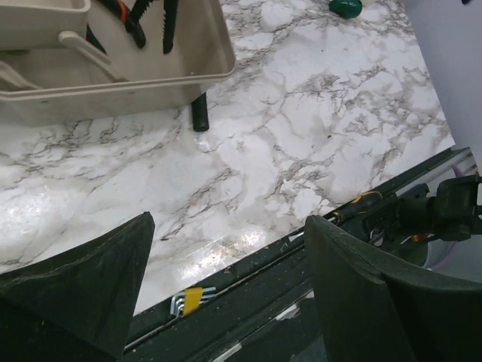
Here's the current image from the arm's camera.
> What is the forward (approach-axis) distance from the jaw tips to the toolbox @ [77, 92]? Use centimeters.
12.3 cm.
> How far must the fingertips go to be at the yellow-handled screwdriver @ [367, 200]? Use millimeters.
408 mm.
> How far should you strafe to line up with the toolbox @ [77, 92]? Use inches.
Left by 4.9 in.
